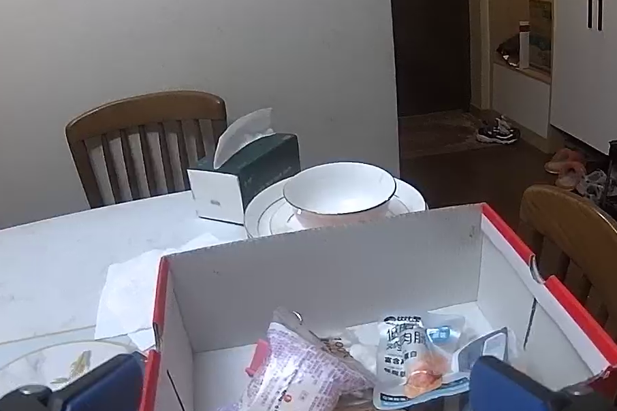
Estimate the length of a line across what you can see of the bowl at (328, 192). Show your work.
Actual span ~ 11.5 cm
Edge pixels: (285, 198), (395, 186)
Span in the image = sqrt((395 - 285)**2 + (198 - 186)**2) = 111 px
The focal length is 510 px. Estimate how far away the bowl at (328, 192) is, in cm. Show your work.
Depth = focal length * actual span / span in the image = 510 * 11.5 / 111 = 52.8 cm
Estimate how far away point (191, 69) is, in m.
1.26
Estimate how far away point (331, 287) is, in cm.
43.6
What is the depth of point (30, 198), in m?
1.32
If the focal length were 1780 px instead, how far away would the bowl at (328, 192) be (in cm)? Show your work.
Depth = focal length * actual span / span in the image = 1780 * 11.5 / 111 = 184.4 cm
